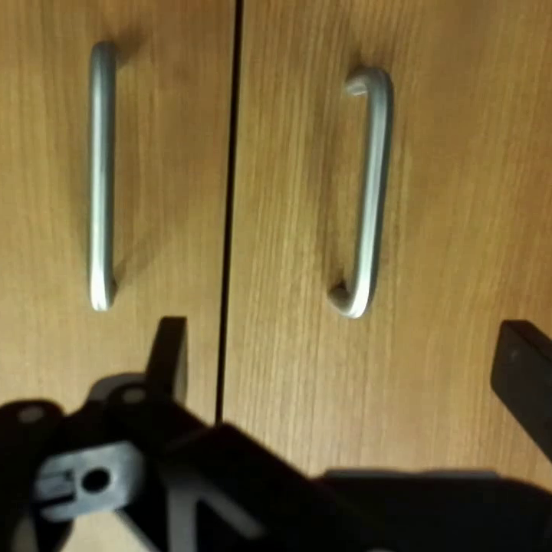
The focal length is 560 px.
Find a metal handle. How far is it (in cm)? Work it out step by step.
Location: (103, 52)
Endpoints: (101, 42), (101, 310)
Size in pixels = 310 - 42 = 268 px
True size ≈ 9.9 cm
Depth = focal length * true size / size in pixels = 560 * 9.9 / 268 = 20.7 cm
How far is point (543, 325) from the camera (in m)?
0.28
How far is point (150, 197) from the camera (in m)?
0.24
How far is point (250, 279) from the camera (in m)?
0.25
